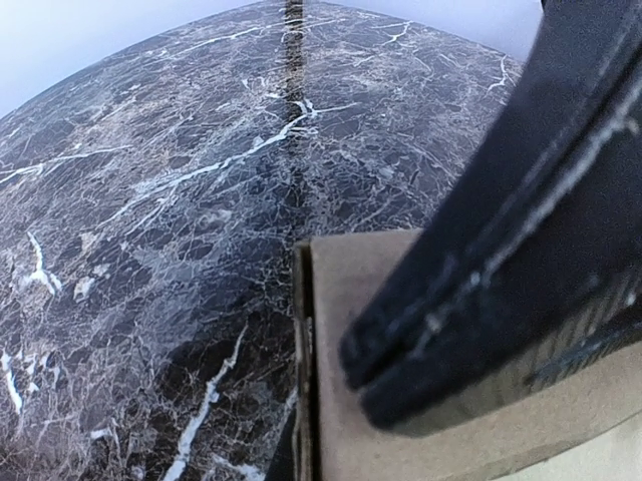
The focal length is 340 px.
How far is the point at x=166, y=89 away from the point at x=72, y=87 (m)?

Roughly 0.164 m in a straight line.

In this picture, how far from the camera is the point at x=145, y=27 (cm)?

44.6 cm from the camera.

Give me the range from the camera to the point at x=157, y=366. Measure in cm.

Somewhere near 13.9 cm.

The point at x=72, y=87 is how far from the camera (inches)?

The camera is 13.2 in from the point at x=72, y=87.

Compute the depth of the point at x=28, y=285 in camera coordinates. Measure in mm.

Looks like 160 mm.

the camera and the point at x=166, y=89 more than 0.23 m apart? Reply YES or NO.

YES

